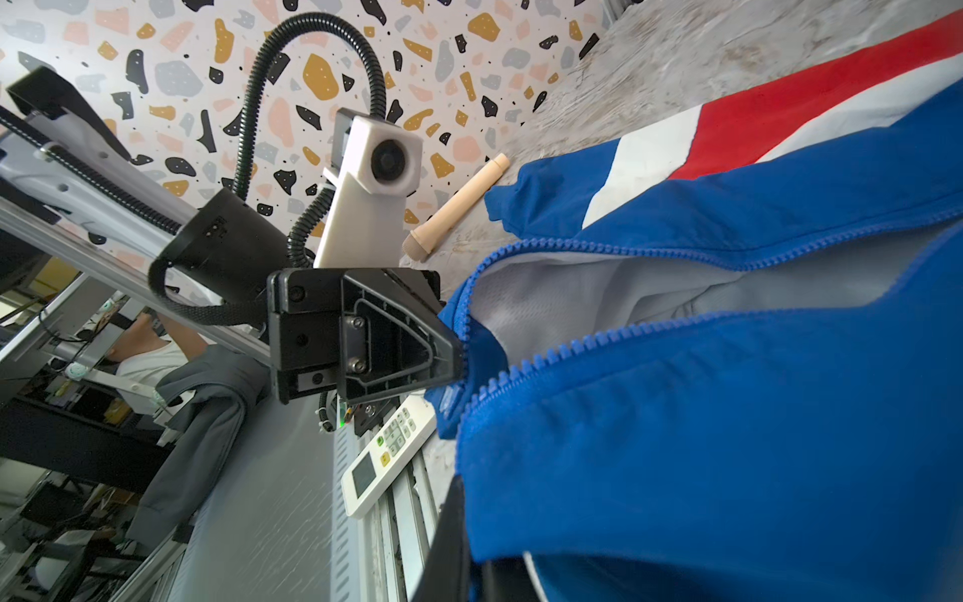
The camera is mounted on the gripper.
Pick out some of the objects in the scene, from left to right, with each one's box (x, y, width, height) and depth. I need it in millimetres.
- gray jacket: [127, 345, 143, 202]; 664 mm
- white remote control: [341, 391, 95, 128]; 334 mm
- wooden rolling pin: [402, 154, 109, 108]; 581 mm

